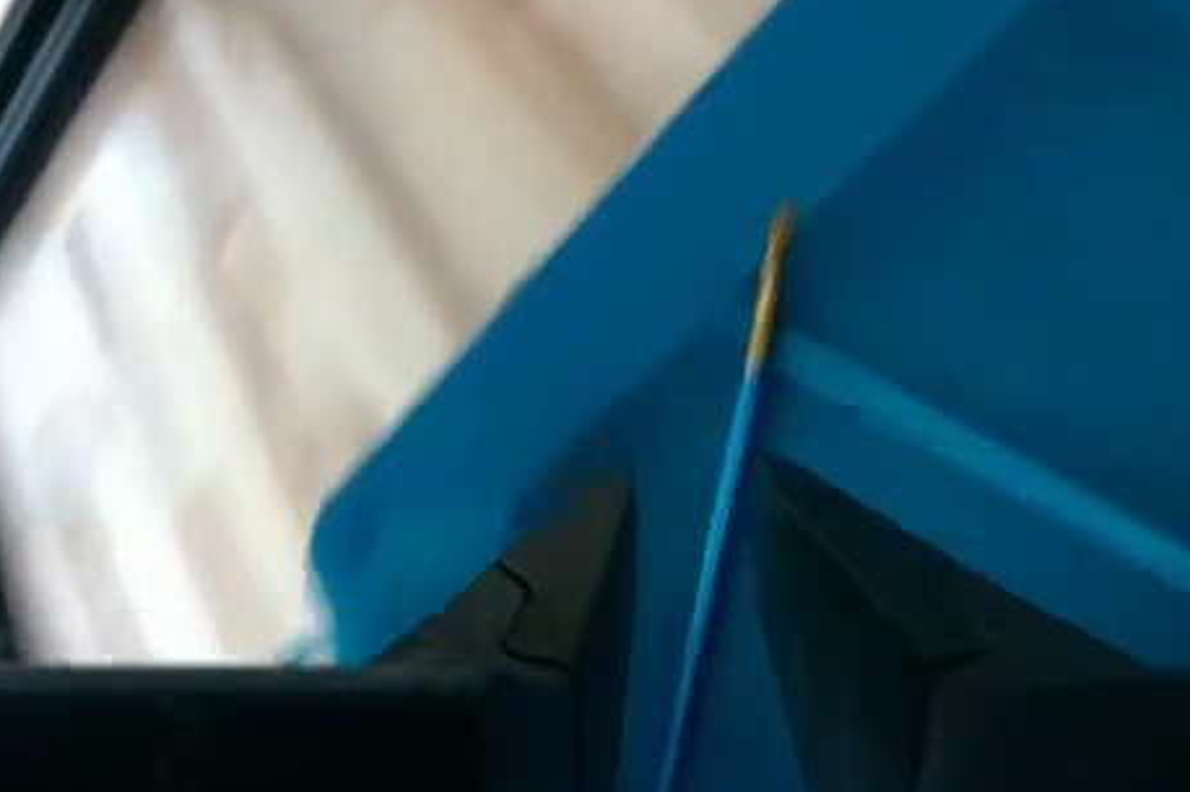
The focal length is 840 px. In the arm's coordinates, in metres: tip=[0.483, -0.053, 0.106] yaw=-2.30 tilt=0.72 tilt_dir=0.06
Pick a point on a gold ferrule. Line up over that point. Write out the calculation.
Gold ferrule: at (765, 312)
Where the gripper would land: (914, 471)
Offset right in the picture ≈ -0.037 m
Offset up in the picture ≈ 0.043 m
Picture right, in the arm's axes = (cos(yaw), sin(yaw)) = (cos(-2.30), sin(-2.30)) = (-0.666, -0.746)
Picture up, in the arm's axes = (-sin(yaw), cos(yaw)) = (0.746, -0.666)
Move = offset right · picture right + offset up · picture up = -0.037 · (-0.666, -0.746) + 0.043 · (0.746, -0.666) = (0.057, -0.001) m
Target = tip + move = (0.483, -0.053) + (0.057, -0.001) = (0.540, -0.054) m
Length of the move = √(0.057² + (-0.001)²) = 0.057 m
Lined up already (within 0.02 m)? 0.057 ≥ 0.02, so no
